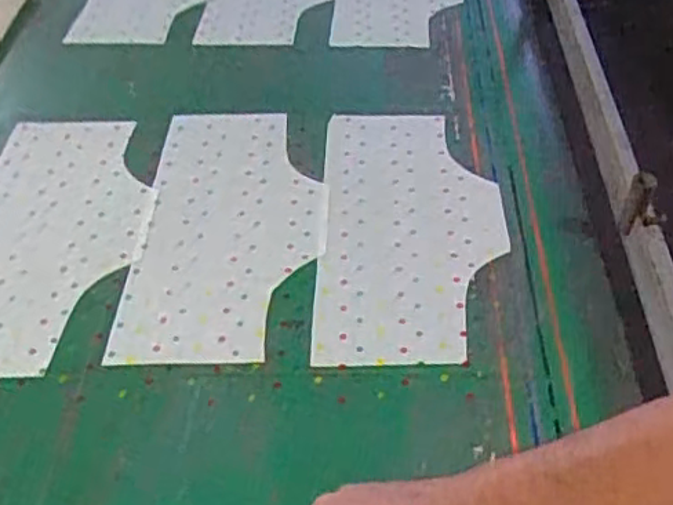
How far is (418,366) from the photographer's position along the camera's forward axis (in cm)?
60.4

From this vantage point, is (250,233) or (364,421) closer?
(364,421)

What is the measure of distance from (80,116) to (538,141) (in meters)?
0.497

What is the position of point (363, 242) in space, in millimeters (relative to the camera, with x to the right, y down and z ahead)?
(24, -9, 702)

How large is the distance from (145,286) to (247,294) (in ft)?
0.281

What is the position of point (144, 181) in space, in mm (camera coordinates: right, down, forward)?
(-187, -70, 783)

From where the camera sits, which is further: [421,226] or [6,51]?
[6,51]

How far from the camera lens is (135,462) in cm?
56.4

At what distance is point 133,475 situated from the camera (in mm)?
558

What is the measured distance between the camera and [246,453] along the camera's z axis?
56.3 cm

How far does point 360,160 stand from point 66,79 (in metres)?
0.396

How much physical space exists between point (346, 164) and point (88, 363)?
1.014 feet

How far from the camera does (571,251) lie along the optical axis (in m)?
0.684

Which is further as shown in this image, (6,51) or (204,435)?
(6,51)

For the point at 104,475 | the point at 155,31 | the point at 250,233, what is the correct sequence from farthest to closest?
the point at 155,31 > the point at 250,233 > the point at 104,475

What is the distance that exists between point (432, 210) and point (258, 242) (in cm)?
16.2

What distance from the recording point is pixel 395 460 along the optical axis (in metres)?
0.554

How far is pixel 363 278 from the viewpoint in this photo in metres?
0.669

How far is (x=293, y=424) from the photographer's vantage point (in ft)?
1.888

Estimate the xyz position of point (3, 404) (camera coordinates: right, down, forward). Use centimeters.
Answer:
(-24.5, 11.2, 60.3)

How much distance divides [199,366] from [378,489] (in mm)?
215

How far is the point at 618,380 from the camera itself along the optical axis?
610 mm

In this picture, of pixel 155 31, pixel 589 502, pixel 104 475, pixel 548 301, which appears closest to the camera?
pixel 589 502
